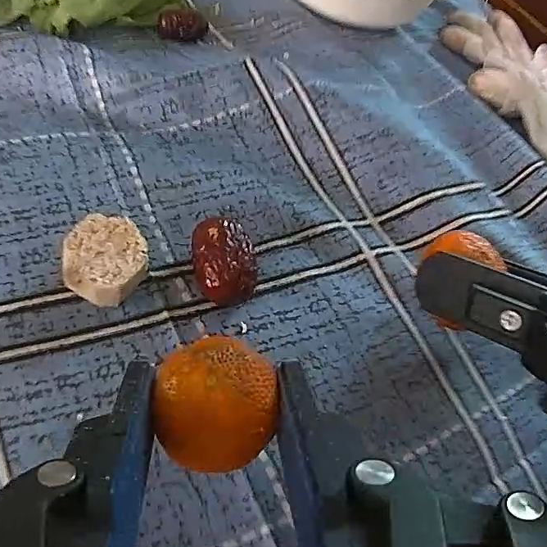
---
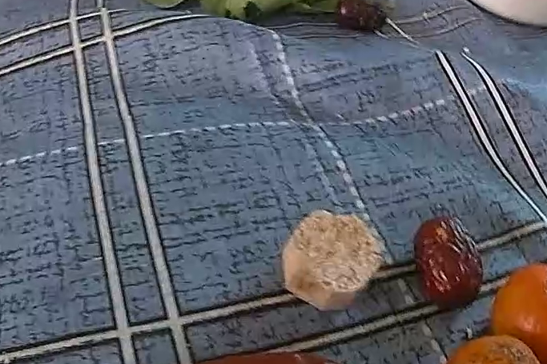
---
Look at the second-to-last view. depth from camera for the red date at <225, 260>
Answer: 16 centimeters
